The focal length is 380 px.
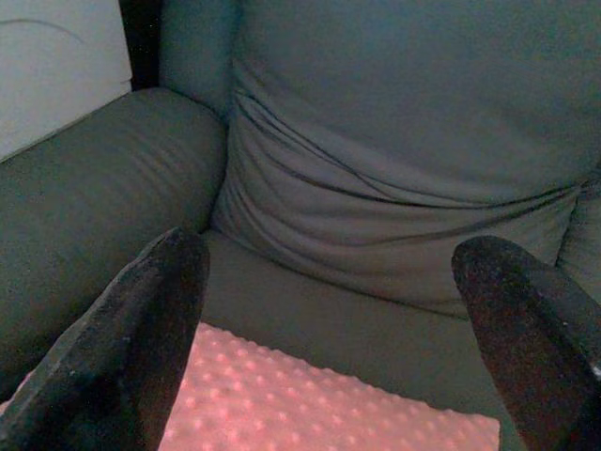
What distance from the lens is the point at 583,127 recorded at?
39.9cm

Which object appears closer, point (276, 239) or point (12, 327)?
point (12, 327)

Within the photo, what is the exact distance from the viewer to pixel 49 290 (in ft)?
1.179

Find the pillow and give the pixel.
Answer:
(310,408)

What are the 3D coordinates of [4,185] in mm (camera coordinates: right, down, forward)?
(-301, -38, 383)

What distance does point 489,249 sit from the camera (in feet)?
0.289

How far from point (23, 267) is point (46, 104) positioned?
209 millimetres

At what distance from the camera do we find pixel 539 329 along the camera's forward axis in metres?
0.066

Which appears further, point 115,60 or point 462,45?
point 115,60

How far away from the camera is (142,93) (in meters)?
0.561

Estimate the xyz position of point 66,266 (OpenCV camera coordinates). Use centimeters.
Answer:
(-23.3, 4.4, 37.5)

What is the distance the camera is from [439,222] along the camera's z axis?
0.457 meters

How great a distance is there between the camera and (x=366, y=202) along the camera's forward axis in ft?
1.517

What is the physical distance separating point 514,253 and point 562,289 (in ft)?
0.048

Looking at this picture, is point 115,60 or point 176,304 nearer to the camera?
point 176,304

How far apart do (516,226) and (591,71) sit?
0.583 feet

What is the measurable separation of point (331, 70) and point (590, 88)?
0.860 ft

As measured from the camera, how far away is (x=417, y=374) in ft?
1.404
